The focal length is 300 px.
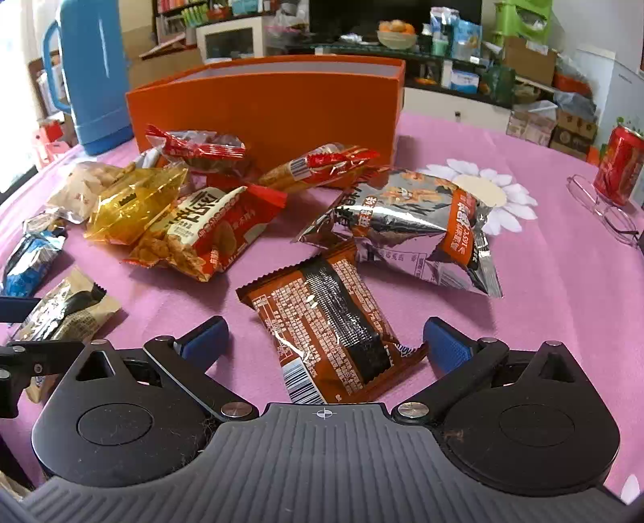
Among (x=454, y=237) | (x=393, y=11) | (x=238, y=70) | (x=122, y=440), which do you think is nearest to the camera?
(x=122, y=440)

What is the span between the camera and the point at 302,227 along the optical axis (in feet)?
0.73

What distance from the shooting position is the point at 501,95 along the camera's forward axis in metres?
1.13

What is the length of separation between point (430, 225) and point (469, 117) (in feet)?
4.79

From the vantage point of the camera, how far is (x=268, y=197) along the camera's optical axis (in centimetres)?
19.4

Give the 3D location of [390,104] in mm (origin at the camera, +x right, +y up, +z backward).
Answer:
(45, 110, -199)

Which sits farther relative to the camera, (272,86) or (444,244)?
(272,86)

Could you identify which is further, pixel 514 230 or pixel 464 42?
pixel 464 42

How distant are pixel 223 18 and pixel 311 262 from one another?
1.95 metres

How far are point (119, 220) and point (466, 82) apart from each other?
1.55 meters

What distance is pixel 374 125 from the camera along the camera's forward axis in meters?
0.21

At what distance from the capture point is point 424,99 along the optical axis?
1.29 meters

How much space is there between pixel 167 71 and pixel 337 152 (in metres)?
1.59

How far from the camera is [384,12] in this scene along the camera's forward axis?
4.151 feet

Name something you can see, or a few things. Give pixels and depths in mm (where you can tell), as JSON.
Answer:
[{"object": "brown packet", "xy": [326, 322], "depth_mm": 131}, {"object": "crumpled silver bag", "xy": [415, 225], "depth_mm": 151}, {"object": "red can", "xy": [620, 165]}]

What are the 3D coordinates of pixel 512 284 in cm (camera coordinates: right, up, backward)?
(12.6, -2.1, -17.8)

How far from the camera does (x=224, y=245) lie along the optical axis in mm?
185

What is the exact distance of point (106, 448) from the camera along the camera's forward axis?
0.04 metres
